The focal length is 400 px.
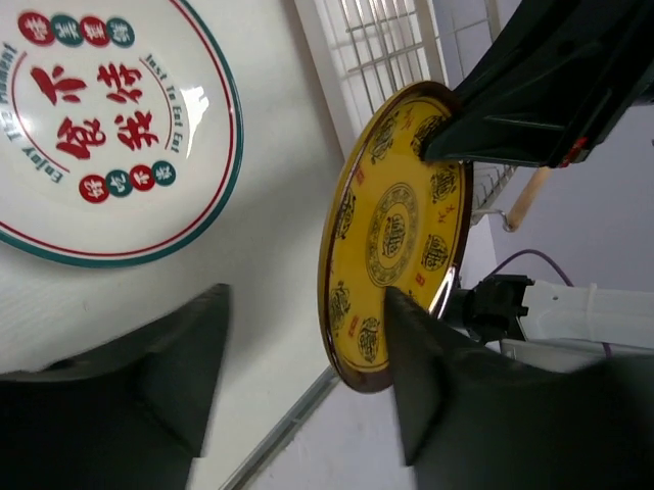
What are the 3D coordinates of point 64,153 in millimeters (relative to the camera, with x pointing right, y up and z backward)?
(-154, 58, -241)

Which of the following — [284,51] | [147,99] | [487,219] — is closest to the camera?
[147,99]

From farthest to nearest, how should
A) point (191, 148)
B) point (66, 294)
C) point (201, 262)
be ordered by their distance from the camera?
point (201, 262) → point (191, 148) → point (66, 294)

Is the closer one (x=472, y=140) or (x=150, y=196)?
(x=472, y=140)

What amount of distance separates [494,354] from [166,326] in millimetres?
76

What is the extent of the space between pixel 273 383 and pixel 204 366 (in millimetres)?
297

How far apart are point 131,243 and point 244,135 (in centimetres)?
15.2

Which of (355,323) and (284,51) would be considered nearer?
(355,323)

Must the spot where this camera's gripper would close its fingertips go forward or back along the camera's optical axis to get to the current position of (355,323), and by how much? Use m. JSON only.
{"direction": "forward", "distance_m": 0.043}

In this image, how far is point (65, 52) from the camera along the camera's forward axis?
0.241m

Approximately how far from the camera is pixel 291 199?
40.7cm

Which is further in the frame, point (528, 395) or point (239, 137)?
point (239, 137)

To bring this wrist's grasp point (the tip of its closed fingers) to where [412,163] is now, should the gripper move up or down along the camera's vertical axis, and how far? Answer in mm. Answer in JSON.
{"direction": "up", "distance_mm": 60}

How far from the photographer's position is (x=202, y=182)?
1.001 feet

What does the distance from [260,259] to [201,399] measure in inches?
10.60

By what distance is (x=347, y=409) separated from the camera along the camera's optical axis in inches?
18.78

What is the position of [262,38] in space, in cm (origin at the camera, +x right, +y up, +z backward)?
(-5.4, 19.8, -37.5)

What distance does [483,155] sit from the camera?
219mm

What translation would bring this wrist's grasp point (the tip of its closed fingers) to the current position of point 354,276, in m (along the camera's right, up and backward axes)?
(0.022, 0.004, -0.039)

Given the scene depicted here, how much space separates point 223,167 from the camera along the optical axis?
31.2 cm

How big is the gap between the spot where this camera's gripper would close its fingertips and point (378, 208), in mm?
67

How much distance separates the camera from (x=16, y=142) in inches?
8.78

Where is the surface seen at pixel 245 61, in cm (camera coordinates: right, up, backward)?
(-6.7, 16.9, -36.1)

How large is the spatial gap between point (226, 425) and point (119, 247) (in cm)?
19.0

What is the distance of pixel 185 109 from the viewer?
11.77 inches

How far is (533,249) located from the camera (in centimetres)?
79.5

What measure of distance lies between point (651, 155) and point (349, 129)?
0.517 m
